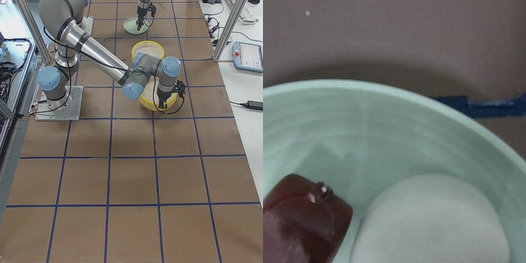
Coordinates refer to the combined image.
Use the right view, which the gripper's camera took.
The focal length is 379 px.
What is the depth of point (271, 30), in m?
0.16
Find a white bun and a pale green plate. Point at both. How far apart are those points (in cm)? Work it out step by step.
White bun: pixel (429, 241), depth ≈ 16.6 cm
Pale green plate: pixel (375, 126), depth ≈ 16.0 cm
Difference in the image plane ≈ 5.5 cm
Depth difference = 16.6 - 16.0 = 0.6 cm
Distance = √(difference in the image plane² + depth difference²) = √(5.5² + 0.6²) = 5.5 cm
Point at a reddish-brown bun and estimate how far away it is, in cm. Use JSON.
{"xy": [280, 256], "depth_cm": 14.4}
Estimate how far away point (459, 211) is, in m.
0.16
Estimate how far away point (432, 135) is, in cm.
15.4
